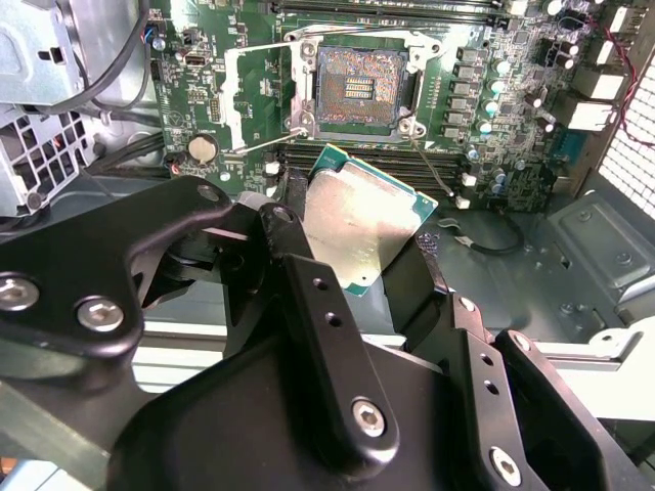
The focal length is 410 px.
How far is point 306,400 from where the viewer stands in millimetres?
68

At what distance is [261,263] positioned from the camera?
108 mm

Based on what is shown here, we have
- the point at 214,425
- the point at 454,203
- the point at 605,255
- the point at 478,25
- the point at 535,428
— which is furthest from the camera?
the point at 454,203

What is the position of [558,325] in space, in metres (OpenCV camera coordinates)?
(0.134, 0.048, 0.231)

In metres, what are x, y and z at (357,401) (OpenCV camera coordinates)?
(0.005, 0.026, 0.065)

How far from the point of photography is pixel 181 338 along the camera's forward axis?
211mm

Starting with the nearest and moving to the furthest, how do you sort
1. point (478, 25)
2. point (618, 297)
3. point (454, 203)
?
1. point (618, 297)
2. point (478, 25)
3. point (454, 203)

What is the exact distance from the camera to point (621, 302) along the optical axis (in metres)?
0.209

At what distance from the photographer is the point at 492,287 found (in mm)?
262

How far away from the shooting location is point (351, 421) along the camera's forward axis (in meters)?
0.061

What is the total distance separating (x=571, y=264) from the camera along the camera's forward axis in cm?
25.0

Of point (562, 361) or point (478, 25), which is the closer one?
point (562, 361)

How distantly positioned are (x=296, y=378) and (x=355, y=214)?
80 mm

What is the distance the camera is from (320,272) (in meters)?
0.094

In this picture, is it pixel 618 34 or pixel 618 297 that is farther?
pixel 618 34

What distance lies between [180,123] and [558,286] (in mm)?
283

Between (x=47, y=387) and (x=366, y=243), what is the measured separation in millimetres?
109

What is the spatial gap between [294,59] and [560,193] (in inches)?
8.41

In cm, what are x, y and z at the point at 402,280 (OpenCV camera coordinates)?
(2.7, 1.3, 14.4)

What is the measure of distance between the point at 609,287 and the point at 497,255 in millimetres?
79

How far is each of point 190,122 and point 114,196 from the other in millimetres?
88

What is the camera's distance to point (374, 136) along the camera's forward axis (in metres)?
0.297

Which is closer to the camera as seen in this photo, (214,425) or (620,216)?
(214,425)
